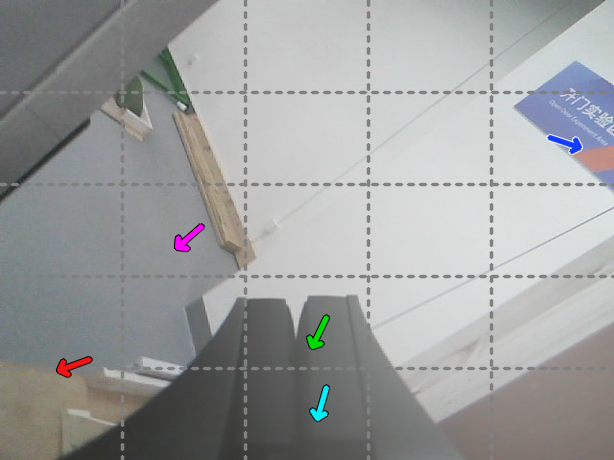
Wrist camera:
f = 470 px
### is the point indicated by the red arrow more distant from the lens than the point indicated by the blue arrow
yes

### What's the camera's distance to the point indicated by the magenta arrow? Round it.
Close to 2.5 m.

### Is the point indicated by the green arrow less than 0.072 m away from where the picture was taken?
no

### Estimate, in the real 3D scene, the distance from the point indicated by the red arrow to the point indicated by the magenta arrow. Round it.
It's about 0.9 m.

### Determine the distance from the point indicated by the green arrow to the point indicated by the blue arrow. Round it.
Around 1.6 m, point to point.

